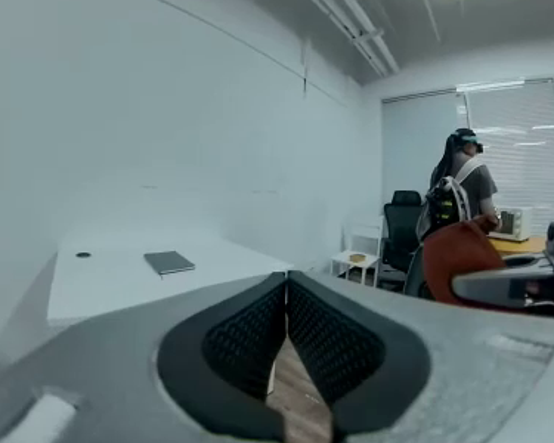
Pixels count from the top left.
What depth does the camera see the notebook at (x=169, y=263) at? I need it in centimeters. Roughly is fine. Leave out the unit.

95

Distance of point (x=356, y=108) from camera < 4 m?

yes

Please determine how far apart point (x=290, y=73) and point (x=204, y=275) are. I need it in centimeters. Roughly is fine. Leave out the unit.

182

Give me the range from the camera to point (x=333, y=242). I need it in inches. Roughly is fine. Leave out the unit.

99

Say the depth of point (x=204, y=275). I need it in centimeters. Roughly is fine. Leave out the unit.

91

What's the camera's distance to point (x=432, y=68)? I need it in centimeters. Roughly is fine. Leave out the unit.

210

